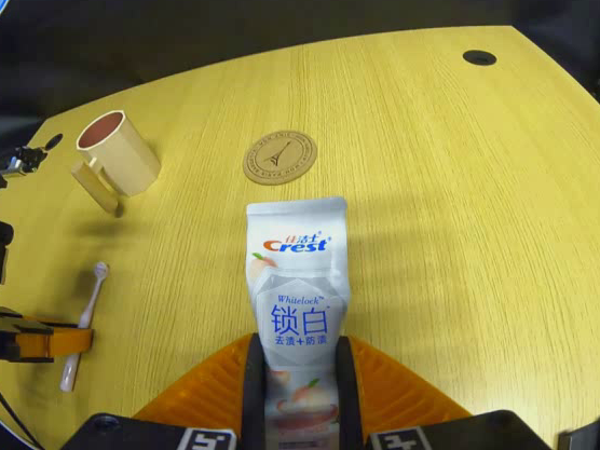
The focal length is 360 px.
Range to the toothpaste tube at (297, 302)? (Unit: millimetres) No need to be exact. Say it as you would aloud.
one hundred thirty-one millimetres
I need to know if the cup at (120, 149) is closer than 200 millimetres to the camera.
no
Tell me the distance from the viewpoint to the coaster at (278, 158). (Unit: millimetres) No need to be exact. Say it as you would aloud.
four hundred twenty millimetres
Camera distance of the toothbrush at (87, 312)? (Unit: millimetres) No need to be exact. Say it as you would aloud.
three hundred forty-two millimetres
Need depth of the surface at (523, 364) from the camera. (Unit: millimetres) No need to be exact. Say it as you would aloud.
two hundred eighteen millimetres
